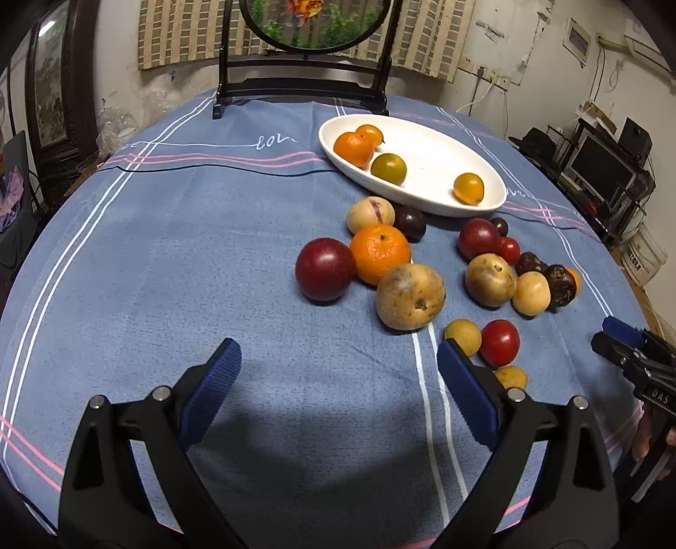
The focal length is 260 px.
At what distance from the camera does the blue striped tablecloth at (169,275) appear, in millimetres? I'd estimate 162 mm.
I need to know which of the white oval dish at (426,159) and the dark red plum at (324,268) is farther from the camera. The white oval dish is deeper.
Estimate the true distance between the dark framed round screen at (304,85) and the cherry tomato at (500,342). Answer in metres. The distance is about 0.561 m.
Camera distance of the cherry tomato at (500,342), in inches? Roughly 5.5 in.
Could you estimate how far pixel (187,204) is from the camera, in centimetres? It's about 21.2 cm away.
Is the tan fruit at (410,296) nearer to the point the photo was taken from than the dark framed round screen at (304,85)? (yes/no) yes
